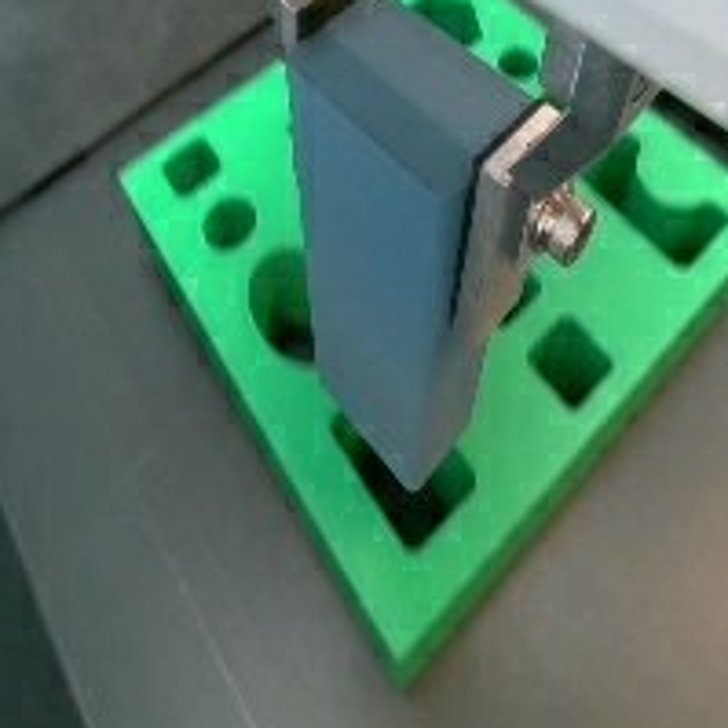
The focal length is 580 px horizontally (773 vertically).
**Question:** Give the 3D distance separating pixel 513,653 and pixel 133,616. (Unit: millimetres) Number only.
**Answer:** 164

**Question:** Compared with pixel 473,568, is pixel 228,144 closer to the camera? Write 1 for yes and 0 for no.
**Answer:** 0

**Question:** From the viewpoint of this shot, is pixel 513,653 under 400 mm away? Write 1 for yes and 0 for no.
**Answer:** 1

